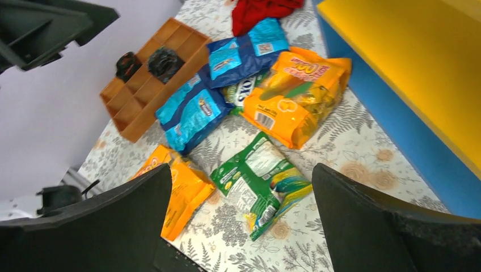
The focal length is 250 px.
The correct sideways move for the gripper to line up with the floral table cover at column 351, row 145 is to the right.
From the camera's view, relative to the floral table cover at column 351, row 145, the green candy bag at column 262, row 184 is on the left.
To line up with the gripper, the orange candy bag at column 296, row 97 should be shifted sideways, as seen in the image, to the left.
Along the image's vertical axis, the orange candy bag at column 296, row 97 is displaced from the green candy bag at column 262, row 184 in this direction: up.
